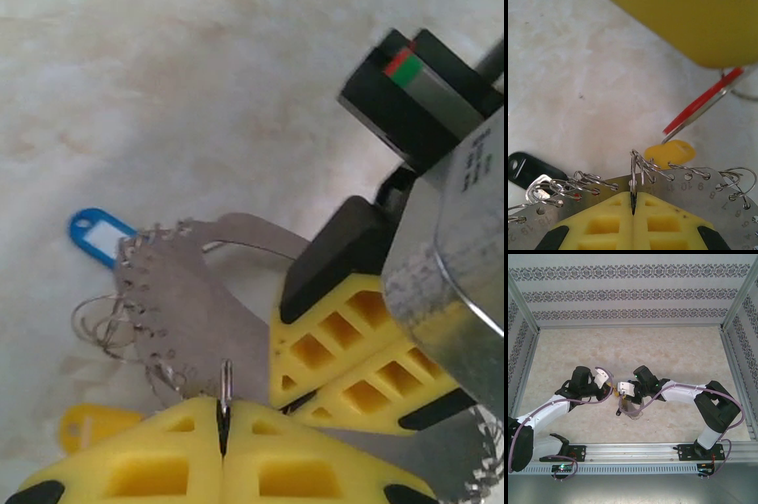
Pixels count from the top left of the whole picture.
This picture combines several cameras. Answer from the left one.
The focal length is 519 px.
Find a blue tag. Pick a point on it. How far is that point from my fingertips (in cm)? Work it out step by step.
Where the fingertips would meet: at (223, 430), depth ~ 9.4 cm
Blue tag: at (98, 238), depth ~ 24.0 cm
Forward = object depth - fingertip depth = 24.0 - 9.4 = 14.6 cm
Right of the fingertips ~ -5.7 cm
Down from the fingertips ~ -3.6 cm
Distance = sqrt(forward**2 + right**2 + down**2) = sqrt(14.6**2 + (-5.7)**2 + (-3.6)**2) = 16.1 cm
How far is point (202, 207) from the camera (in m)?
0.263
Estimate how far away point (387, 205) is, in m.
0.137
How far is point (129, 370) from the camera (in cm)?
21.6
